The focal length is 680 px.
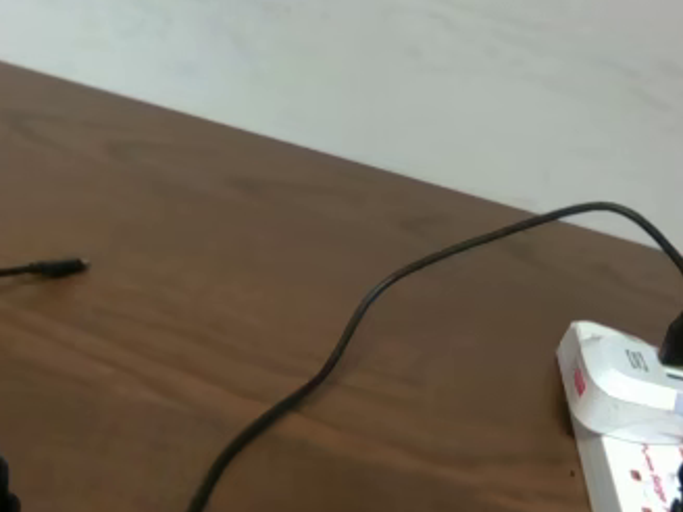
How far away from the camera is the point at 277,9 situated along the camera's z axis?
563 mm

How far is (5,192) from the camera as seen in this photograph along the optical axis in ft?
1.448

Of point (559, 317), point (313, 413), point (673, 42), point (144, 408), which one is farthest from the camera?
point (673, 42)

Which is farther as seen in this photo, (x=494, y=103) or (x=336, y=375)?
(x=494, y=103)

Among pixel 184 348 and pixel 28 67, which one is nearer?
pixel 184 348

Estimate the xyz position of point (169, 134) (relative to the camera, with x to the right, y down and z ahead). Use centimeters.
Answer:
(-14.6, -10.3, 57.2)

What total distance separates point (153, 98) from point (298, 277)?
0.280m

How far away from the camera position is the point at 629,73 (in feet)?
1.824

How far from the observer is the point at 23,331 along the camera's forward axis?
0.339 m

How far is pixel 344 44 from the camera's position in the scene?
571 mm

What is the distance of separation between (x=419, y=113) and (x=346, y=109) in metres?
0.064

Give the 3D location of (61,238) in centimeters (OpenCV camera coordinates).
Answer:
(-17.2, -1.1, 41.3)

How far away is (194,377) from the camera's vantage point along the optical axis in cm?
34.0

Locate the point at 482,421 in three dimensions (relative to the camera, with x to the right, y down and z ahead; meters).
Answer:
(0.075, 0.088, 0.360)

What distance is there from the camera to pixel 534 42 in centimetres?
55.4

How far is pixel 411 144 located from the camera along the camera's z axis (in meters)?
0.608

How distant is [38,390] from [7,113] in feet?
1.034

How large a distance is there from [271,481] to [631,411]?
0.588 ft

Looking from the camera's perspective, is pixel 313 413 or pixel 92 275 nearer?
pixel 313 413

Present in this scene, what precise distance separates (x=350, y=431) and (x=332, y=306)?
10.2 centimetres

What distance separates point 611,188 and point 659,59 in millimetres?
116

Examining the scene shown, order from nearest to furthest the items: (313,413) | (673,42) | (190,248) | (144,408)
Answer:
1. (144,408)
2. (313,413)
3. (190,248)
4. (673,42)

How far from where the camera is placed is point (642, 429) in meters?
0.338
